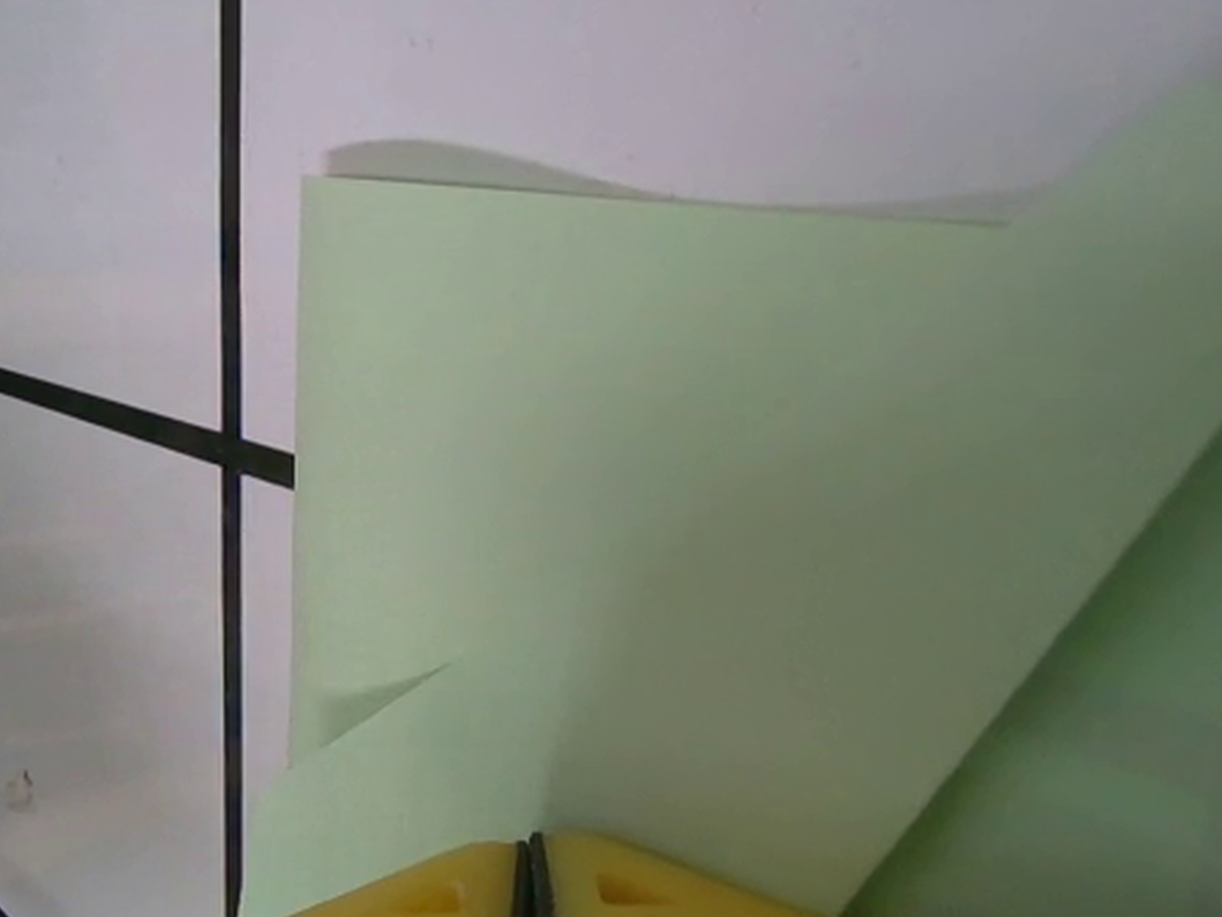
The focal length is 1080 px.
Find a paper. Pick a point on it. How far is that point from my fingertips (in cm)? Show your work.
Where the fingertips would meet: pixel (535, 895), depth ≈ 9.3 cm
Paper: pixel (819, 478), depth ≈ 7.3 cm
Forward = object depth - fingertip depth = 7.3 - 9.3 = -2.0 cm
Right of the fingertips ≈ 1.9 cm
Down from the fingertips ≈ -3.6 cm
Straight-line distance = √(forward² + right² + down²) = √((-2.0)² + 1.9² + (-3.6)²) = 4.5 cm
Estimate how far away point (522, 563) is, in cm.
9.3
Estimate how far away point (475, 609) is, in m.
0.097
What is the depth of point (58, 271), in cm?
14.6
